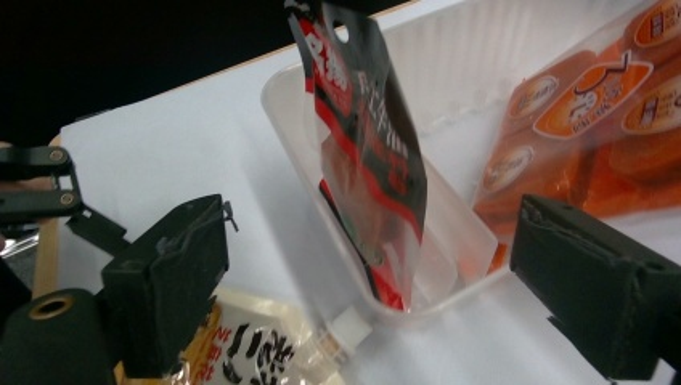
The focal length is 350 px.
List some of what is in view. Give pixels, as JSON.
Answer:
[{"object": "tub", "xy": [450, 265]}]

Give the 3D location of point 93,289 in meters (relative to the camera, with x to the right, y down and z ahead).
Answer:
(-0.167, 0.066, 0.235)

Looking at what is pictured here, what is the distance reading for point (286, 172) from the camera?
27.4 cm

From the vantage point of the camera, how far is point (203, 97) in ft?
1.142

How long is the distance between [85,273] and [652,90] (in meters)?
0.343

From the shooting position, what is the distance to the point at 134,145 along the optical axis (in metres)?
0.317

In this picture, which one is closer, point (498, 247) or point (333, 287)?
point (498, 247)

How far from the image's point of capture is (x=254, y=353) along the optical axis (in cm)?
18.4

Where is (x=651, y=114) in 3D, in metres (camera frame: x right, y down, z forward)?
(0.127, -0.031, 0.141)

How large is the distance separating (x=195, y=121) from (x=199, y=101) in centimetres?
2.8

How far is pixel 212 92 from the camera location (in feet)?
1.148

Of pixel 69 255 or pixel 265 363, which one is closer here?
pixel 265 363

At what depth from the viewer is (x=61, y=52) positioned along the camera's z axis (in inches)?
27.76

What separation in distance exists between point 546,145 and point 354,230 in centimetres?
11.4

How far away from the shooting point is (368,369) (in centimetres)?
18.5

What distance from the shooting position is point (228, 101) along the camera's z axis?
1.106ft

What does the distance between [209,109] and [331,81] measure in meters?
0.226

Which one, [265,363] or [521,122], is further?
[521,122]
